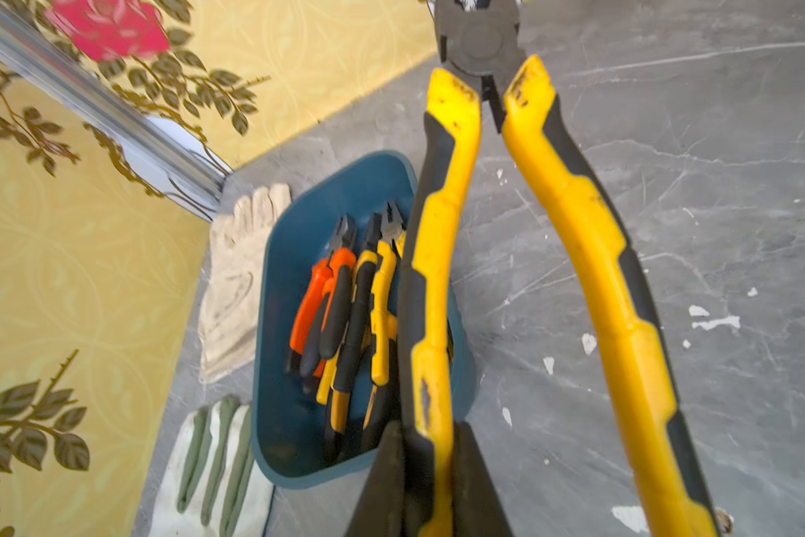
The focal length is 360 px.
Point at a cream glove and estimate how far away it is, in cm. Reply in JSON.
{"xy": [239, 233], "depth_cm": 49.9}
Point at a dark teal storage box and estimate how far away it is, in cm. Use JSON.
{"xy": [377, 180], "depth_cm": 35.6}
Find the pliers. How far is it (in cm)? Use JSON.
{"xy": [490, 70], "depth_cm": 9.1}
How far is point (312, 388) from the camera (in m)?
0.29
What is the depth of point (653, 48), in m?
0.34
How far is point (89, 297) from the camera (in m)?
0.43
